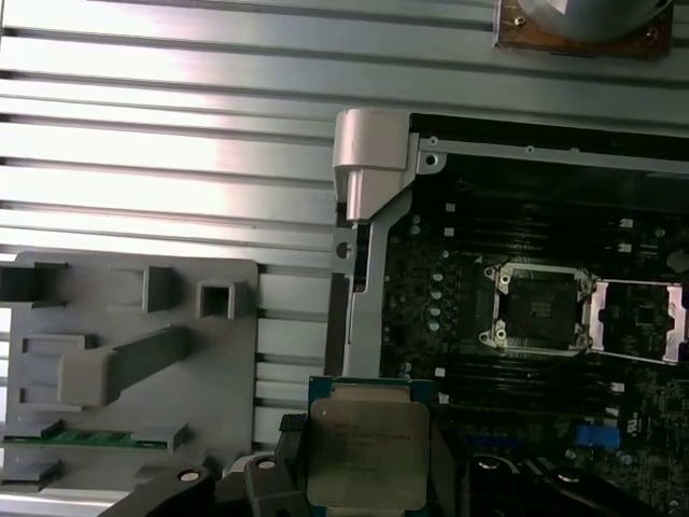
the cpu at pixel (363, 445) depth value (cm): 15.0
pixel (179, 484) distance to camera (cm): 9.8
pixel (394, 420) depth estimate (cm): 14.9
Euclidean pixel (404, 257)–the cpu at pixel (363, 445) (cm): 22.9
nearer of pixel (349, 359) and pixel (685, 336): pixel (349, 359)
